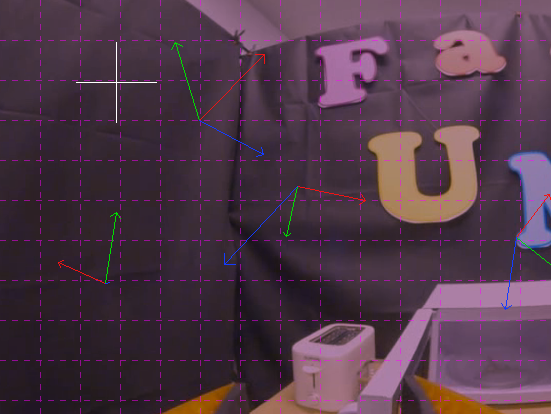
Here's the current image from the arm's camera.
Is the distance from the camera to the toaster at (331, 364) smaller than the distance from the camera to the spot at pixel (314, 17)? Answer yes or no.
yes
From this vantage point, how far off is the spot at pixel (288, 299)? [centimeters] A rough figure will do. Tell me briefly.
The camera is 107 cm from the spot at pixel (288, 299).
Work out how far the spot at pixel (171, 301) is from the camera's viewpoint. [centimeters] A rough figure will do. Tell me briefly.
89 cm, roughly.
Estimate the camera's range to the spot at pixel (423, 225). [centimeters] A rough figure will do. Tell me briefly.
About 89 cm from the camera.
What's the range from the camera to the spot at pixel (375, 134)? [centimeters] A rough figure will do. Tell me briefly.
I'd say 102 cm.
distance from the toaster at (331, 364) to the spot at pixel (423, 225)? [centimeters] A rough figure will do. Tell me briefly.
Best guess: 55 cm.
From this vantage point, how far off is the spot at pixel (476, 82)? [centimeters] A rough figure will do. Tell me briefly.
Maybe 87 cm.
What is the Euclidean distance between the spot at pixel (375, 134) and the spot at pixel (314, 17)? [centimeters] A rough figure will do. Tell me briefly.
About 224 cm apart.
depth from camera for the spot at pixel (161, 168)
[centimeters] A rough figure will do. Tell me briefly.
95 cm from the camera.
